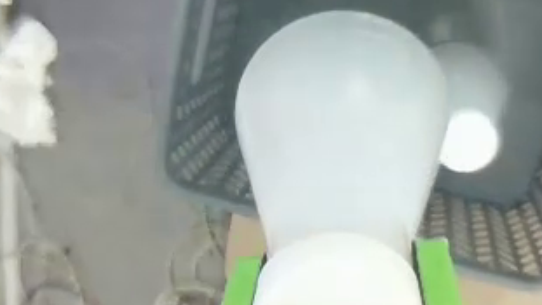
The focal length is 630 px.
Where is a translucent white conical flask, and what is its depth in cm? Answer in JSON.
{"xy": [340, 107], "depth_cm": 18.4}
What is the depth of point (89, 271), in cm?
169.4
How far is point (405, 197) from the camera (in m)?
0.164
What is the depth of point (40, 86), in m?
1.534
